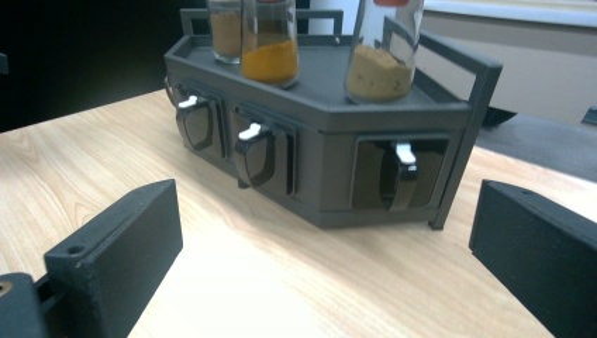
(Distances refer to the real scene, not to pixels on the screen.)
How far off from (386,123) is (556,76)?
4.821 feet

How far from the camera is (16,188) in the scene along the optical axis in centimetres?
43.9

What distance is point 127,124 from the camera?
631mm

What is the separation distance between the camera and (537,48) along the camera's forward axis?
4.249 ft

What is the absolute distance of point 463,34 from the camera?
1.447 meters

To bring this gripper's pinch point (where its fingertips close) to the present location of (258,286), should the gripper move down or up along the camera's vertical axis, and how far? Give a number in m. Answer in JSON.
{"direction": "down", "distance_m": 0.112}

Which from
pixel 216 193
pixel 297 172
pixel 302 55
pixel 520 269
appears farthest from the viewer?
pixel 302 55

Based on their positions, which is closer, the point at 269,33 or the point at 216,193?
the point at 269,33

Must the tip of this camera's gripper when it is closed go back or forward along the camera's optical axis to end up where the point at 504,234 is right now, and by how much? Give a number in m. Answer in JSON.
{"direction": "back", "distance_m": 0.028}

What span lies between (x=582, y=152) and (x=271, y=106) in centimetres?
228.1

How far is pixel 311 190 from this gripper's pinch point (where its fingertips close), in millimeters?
241

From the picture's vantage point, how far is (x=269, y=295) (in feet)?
0.987

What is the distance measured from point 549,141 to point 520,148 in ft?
0.856

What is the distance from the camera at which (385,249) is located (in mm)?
353

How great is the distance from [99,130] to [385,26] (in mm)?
573

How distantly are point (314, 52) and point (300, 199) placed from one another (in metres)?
0.298

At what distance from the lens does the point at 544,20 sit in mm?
1221

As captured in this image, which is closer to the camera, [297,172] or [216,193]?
[297,172]

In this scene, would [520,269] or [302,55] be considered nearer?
[520,269]

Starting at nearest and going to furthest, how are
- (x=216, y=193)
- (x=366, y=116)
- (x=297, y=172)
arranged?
(x=366, y=116) < (x=297, y=172) < (x=216, y=193)

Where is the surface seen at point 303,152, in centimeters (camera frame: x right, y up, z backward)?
(0.6, 1.8, -33.5)

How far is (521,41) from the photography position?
1317 mm

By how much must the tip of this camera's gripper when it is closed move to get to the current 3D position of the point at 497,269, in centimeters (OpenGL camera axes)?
(4.9, -2.2, 2.5)

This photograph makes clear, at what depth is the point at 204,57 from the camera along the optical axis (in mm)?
492

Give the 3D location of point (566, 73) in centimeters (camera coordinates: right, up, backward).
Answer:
(112.5, 40.1, -127.7)

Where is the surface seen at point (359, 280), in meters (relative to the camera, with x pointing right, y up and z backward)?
(0.063, -0.115, -0.317)

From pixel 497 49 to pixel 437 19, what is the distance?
31.5 cm
